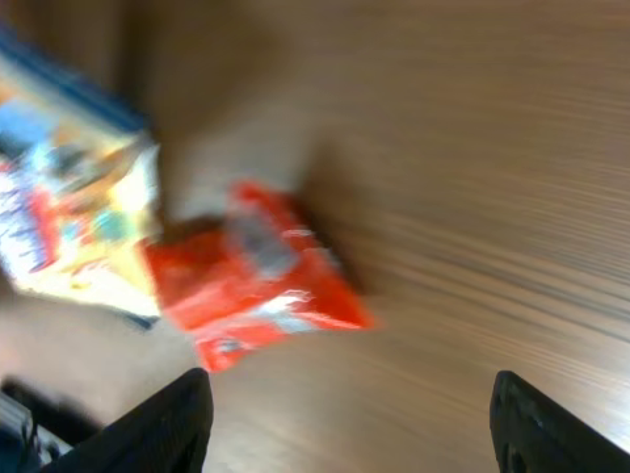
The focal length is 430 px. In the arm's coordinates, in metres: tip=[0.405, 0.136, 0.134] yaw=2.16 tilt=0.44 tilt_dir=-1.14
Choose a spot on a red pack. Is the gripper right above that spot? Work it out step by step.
Red pack: pixel (252, 284)
Spot straight below the gripper: (469, 214)
Error right in the picture ≈ -0.104 m
Error up in the picture ≈ -0.042 m
Picture right, in the arm's axes = (cos(yaw), sin(yaw)) = (cos(2.16), sin(2.16)) = (-0.556, 0.831)
Picture up, in the arm's axes = (-sin(yaw), cos(yaw)) = (-0.831, -0.556)
Move = error right × picture right + error up × picture up = -0.104 × (-0.556, 0.831) + (-0.042) × (-0.831, -0.556) = (0.093, -0.063) m
Target = tip + move = (0.405, 0.136) + (0.093, -0.063) = (0.498, 0.073) m
Length of the move = √(0.093² + (-0.063)²) = 0.112 m
Lined up (within 0.02 m)? 0.112 ≥ 0.02, so no
